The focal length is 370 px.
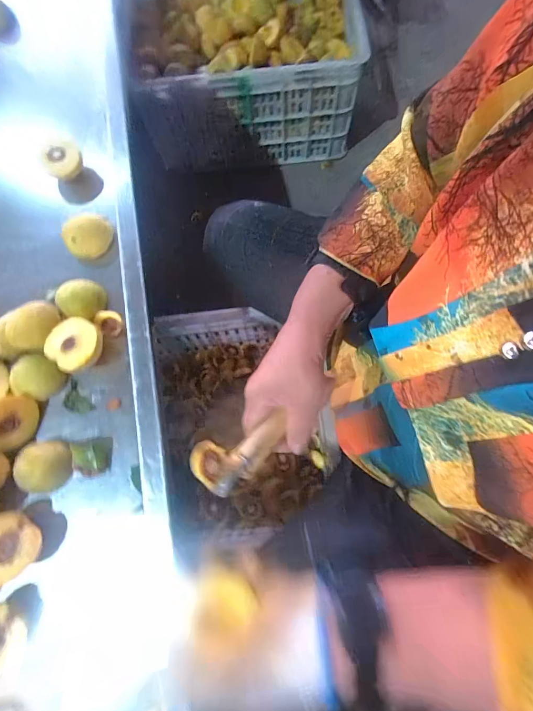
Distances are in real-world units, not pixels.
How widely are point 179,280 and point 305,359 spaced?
3.182ft

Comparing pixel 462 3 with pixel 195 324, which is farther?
pixel 462 3

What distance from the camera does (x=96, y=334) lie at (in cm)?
43.0

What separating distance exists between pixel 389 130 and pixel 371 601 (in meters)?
1.052

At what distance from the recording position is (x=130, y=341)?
1.336ft

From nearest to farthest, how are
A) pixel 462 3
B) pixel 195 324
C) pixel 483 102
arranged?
1. pixel 483 102
2. pixel 195 324
3. pixel 462 3

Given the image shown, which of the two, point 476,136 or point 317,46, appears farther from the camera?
point 317,46

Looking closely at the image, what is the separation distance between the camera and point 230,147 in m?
0.889

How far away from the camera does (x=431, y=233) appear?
0.290 m

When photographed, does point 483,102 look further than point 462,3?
No

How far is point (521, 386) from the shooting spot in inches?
7.44

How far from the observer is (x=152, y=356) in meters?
0.397

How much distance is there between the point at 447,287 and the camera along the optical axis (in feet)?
0.821

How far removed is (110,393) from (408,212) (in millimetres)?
376

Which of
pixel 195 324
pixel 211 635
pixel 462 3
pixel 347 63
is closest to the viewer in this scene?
pixel 211 635

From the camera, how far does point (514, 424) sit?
0.205 metres

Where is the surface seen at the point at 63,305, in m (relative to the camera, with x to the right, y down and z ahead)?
(-0.243, -0.061, 0.438)

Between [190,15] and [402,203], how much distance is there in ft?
2.567

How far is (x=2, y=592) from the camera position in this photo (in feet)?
1.246

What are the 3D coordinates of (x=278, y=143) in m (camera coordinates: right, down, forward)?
(0.028, -0.532, 0.887)

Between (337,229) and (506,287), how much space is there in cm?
15.8

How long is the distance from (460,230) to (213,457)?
0.247 m

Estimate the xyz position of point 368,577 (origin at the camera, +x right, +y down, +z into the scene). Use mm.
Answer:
(77, 167, 289)
